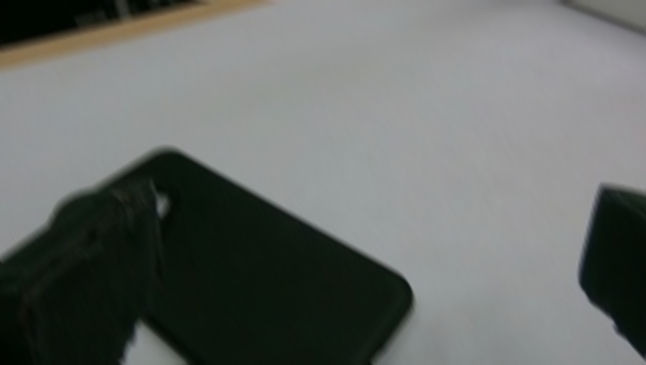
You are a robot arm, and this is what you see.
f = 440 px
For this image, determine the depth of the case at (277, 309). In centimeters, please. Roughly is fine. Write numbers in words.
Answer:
Seventeen centimetres.
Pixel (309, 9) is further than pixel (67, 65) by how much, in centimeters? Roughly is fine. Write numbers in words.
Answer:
Seven centimetres.
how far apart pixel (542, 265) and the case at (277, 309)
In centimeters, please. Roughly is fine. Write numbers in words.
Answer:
Twelve centimetres.
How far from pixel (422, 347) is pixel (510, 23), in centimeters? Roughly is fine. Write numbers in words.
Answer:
Thirty-two centimetres.
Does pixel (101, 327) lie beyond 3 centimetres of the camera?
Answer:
Yes.
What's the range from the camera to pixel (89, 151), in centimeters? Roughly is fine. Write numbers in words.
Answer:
Twenty-six centimetres.
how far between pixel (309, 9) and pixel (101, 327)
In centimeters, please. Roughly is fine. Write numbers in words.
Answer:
Thirty-nine centimetres.
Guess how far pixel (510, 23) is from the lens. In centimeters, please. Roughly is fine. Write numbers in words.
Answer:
Thirty-eight centimetres.
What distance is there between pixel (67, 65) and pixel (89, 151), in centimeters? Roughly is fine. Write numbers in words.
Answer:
Twelve centimetres.
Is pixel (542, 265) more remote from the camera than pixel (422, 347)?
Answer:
Yes.
